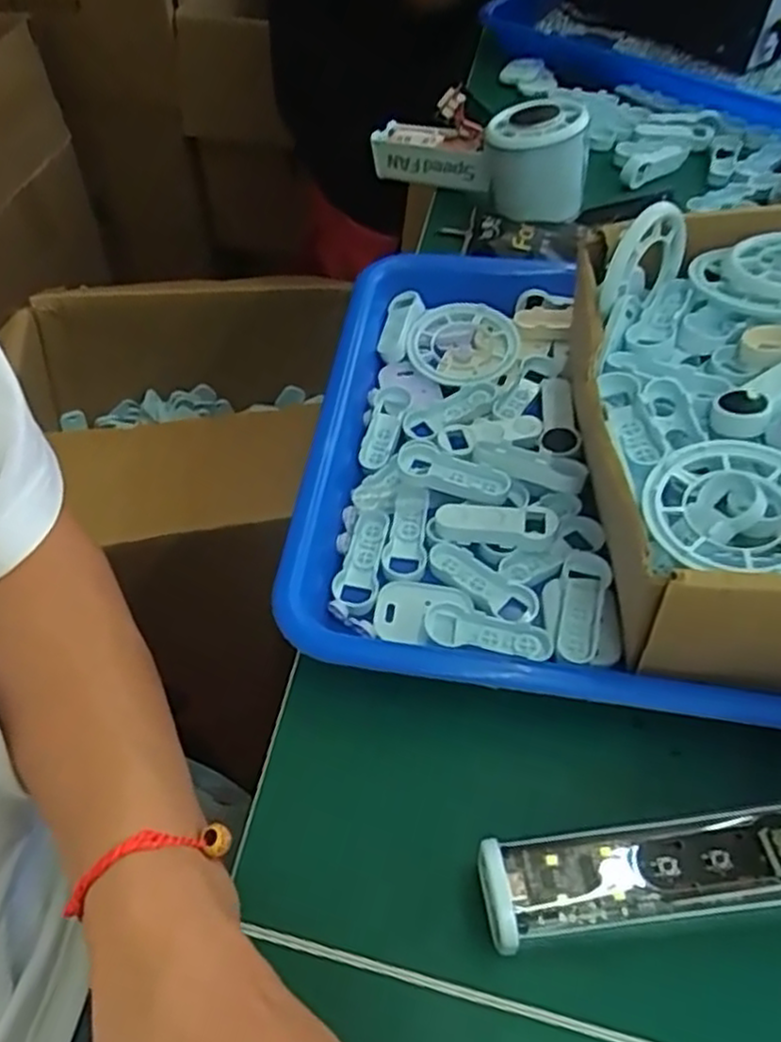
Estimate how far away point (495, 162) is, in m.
0.440
